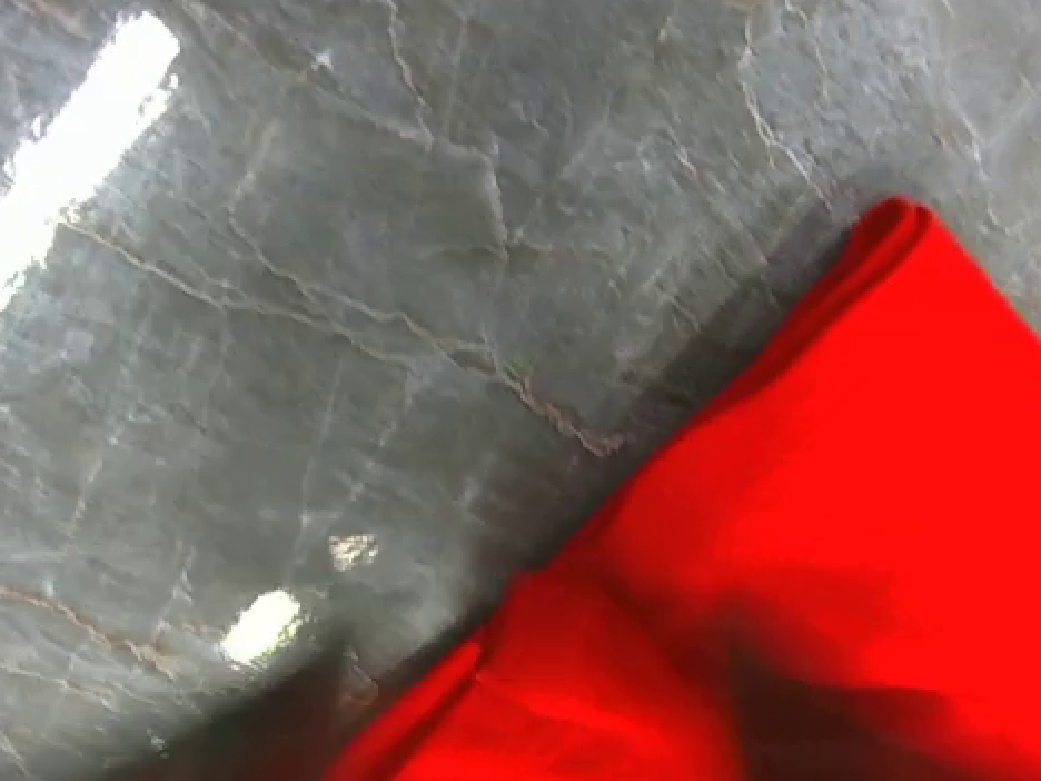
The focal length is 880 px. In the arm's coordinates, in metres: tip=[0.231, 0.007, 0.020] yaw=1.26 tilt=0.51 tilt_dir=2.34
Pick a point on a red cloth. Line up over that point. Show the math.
Red cloth: at (901, 499)
Where the gripper would land: (519, 585)
Gap right in the picture ≈ 0.069 m
Gap up in the picture ≈ 0.013 m
Picture right, in the arm's axes = (cos(yaw), sin(yaw)) = (cos(1.26), sin(1.26)) = (0.306, 0.952)
Picture up, in the arm's axes = (-sin(yaw), cos(yaw)) = (-0.952, 0.306)
Move = gap right × picture right + gap up × picture up = 0.069 × (0.306, 0.952) + 0.013 × (-0.952, 0.306) = (0.009, 0.070) m
New position = tip + move = (0.231, 0.007) + (0.009, 0.070) = (0.240, 0.077) m
Length of the move = √(0.009² + 0.070²) = 0.071 m
Already lined up (within 0.02 m)? 0.071 ≥ 0.02, so no
